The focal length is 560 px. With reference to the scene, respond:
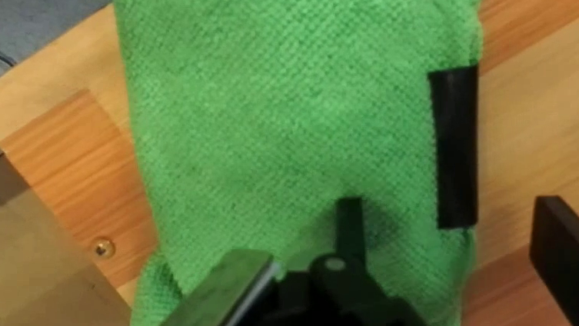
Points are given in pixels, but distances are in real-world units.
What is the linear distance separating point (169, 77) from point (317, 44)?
4.4cm

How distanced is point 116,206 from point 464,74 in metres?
0.123

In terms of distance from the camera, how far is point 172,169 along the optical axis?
0.175 metres

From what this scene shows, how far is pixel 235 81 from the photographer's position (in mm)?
160

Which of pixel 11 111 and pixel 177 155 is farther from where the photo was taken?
pixel 11 111

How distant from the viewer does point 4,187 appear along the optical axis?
292 mm

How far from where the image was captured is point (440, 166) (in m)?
0.163

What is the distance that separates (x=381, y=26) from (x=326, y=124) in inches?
1.21

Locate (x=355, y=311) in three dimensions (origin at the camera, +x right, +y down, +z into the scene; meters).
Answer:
(0.012, 0.026, 0.098)

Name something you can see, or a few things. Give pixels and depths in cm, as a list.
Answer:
- black strip [456,145]: 16.2 cm

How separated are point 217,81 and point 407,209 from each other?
0.218ft

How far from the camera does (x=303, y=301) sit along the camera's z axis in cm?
11.9

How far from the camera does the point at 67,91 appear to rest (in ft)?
0.624

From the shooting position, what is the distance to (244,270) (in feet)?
0.388

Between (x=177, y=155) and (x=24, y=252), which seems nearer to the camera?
(x=177, y=155)

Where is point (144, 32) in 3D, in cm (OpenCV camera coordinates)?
(-4.0, -3.6, 16.5)

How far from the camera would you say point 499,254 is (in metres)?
0.187

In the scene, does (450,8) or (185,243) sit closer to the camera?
(450,8)
